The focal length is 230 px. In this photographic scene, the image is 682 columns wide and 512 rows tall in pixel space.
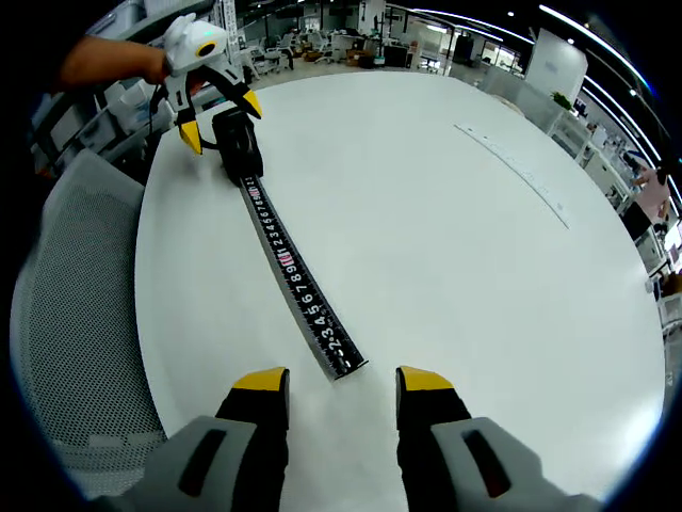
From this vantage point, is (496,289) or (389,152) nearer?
(496,289)

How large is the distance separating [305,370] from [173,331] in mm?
129

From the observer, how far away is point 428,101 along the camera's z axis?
41.4 cm

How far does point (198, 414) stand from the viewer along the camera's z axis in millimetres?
122

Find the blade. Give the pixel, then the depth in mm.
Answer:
(293, 277), 174 mm

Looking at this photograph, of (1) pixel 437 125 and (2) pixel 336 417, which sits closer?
(2) pixel 336 417

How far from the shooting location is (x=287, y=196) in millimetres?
231

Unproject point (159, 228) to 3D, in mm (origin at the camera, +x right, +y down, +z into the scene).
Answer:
(-236, -45, 214)

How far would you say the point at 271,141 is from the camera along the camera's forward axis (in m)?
0.29

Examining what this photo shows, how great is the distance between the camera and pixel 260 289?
0.588ft

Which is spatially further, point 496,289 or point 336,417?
point 496,289

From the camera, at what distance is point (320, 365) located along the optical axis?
0.495 ft

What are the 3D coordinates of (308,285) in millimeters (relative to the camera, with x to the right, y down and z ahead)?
(-27, 16, 170)

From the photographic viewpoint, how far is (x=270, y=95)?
0.42 m

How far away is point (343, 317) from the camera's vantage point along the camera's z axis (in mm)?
169

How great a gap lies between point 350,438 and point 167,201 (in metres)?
0.35

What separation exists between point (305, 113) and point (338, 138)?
0.12m

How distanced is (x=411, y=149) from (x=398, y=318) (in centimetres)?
24.3
